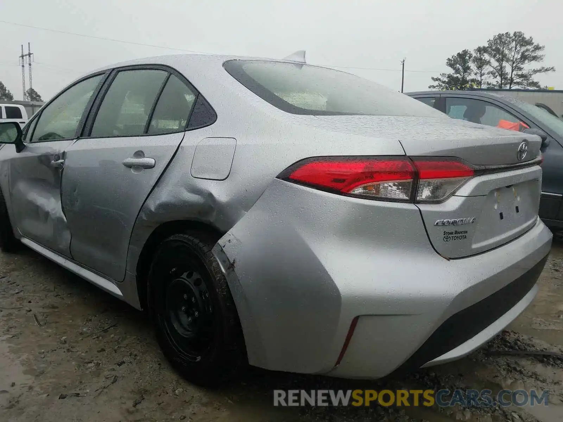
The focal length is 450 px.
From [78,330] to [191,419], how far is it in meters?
1.10

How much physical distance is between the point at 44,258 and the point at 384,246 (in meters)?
3.39

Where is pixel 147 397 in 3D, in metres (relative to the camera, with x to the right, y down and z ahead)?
(-0.58, 0.81, 1.96)

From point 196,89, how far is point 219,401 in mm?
1372

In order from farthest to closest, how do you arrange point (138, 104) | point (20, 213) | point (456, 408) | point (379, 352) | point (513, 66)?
point (513, 66)
point (20, 213)
point (138, 104)
point (456, 408)
point (379, 352)

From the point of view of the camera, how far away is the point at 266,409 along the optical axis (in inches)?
75.0

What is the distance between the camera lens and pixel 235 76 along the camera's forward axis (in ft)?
6.61

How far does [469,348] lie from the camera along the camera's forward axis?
1.63m

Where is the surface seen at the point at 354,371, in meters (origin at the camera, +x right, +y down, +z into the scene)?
(0.24, 0.54, 1.51)

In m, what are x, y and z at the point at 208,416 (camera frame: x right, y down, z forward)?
(-0.29, 0.84, 1.83)

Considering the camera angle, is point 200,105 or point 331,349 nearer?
point 331,349

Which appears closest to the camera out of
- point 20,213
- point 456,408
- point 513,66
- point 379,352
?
point 379,352

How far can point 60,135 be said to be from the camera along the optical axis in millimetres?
2902

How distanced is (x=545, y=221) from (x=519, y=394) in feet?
7.95

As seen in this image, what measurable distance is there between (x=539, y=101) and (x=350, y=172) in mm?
13675

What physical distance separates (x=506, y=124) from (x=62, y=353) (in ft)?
13.4

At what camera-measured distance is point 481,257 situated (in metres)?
1.60

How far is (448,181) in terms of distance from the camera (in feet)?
4.93

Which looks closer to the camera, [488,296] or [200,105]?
[488,296]

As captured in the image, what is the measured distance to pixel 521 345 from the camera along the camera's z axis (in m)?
2.42

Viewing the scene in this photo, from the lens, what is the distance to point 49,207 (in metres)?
2.86

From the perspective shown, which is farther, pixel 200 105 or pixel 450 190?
pixel 200 105

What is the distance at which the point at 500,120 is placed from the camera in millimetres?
4344
